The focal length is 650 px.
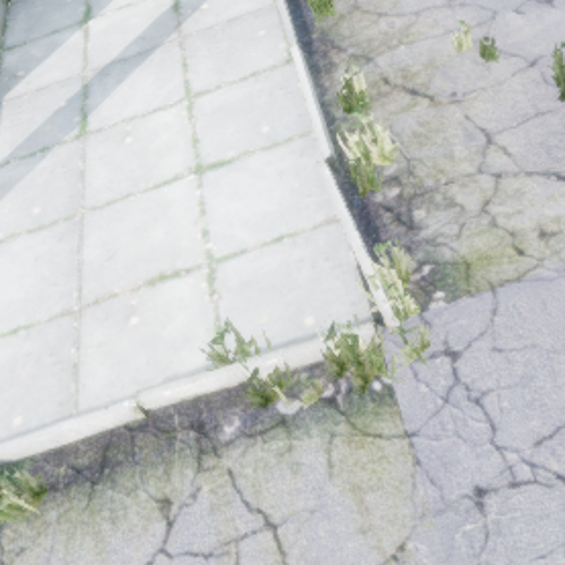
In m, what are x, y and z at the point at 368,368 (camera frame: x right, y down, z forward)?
(0.51, 0.49, 3.66)

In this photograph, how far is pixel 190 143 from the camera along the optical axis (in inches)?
224

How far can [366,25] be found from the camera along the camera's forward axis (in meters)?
5.90

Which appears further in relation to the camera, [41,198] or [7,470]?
[41,198]

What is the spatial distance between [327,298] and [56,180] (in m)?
2.95

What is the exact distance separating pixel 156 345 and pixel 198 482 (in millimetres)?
1074

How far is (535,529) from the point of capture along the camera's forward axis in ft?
9.64

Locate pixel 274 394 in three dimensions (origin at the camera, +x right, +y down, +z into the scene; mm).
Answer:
(-23, 672, 3871)

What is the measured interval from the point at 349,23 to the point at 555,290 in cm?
346

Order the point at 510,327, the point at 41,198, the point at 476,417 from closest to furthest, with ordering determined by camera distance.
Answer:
the point at 476,417 → the point at 510,327 → the point at 41,198

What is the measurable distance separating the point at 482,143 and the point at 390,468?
8.10 ft

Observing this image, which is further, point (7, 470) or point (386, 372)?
point (7, 470)

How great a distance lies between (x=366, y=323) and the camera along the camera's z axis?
12.6 feet

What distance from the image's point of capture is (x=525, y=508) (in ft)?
9.88

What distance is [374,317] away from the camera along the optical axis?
4.01m

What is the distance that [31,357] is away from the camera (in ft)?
15.8

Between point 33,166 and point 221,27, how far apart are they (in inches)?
85.9

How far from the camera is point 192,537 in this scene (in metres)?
3.57

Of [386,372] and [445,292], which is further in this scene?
[445,292]

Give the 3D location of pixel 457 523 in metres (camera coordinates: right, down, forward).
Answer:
(0.88, 1.21, 3.09)

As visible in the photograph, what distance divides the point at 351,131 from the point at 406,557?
10.6 ft

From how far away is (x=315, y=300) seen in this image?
13.9 feet

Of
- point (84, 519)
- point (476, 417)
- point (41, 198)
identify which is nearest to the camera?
point (476, 417)
